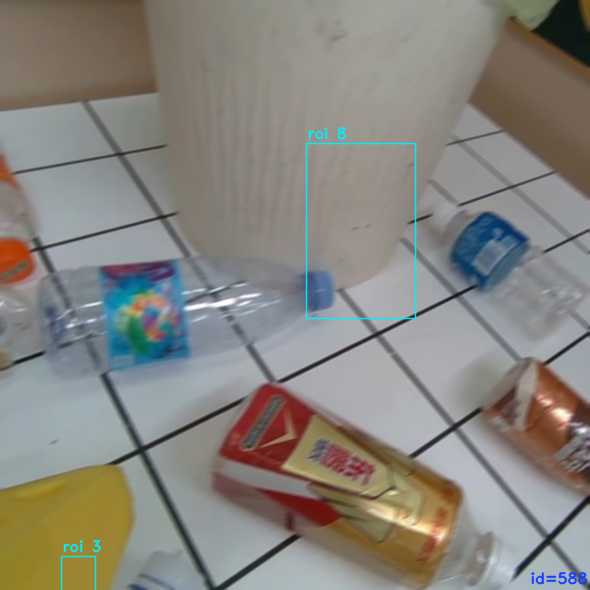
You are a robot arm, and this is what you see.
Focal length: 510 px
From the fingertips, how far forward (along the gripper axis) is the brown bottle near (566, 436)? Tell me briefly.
It's 20.4 centimeters.
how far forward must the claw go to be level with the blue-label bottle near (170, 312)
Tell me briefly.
Roughly 21.7 centimeters ahead of the tips.
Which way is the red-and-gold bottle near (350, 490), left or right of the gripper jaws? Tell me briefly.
Easy: left.
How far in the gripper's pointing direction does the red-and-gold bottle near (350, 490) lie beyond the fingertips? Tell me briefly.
Around 13.3 centimeters forward.
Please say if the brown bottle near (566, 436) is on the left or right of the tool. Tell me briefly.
Confirmed: right.
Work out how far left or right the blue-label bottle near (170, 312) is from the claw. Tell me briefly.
Close to 13.0 centimeters to the left.
